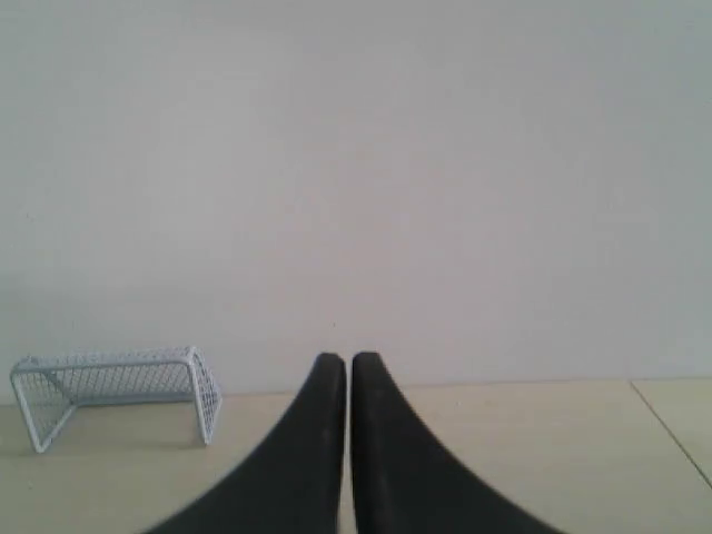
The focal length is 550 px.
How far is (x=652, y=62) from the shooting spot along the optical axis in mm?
566

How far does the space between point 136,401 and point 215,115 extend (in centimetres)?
39.4

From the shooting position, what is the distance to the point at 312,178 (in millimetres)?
608

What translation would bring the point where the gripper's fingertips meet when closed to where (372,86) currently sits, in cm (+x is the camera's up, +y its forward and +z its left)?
(19.5, 45.0, -2.0)

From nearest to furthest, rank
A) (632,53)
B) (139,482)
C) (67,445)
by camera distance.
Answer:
(632,53) < (139,482) < (67,445)

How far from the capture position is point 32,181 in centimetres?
60.6

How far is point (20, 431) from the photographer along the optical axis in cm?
68.7

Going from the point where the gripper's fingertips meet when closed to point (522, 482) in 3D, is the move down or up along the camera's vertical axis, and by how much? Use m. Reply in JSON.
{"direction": "down", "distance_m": 0.218}

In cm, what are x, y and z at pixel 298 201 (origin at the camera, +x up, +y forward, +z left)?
(4.7, 61.9, 6.2)

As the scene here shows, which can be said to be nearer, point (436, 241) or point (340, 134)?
point (340, 134)

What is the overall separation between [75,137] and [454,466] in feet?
2.02

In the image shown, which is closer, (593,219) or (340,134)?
(340,134)

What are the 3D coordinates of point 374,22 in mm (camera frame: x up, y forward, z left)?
(219, 547, -20)

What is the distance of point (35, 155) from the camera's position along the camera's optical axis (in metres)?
0.59

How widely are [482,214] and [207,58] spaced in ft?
1.12

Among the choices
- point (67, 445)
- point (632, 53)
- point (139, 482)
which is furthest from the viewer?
point (67, 445)

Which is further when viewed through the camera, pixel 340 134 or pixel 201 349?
pixel 201 349

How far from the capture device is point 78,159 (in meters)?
0.60

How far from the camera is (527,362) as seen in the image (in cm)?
71.3

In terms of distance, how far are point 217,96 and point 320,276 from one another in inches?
9.22

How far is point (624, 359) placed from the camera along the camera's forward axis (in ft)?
2.34

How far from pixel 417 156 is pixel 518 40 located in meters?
0.15

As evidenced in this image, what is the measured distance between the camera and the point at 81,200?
2.018 feet

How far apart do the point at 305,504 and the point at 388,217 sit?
1.869ft

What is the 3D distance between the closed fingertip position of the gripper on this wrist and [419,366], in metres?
0.61

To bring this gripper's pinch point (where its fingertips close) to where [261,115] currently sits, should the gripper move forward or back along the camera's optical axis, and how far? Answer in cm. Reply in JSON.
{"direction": "forward", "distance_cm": 46.0}

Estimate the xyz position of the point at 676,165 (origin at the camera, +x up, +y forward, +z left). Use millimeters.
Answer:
(86, 609, -355)
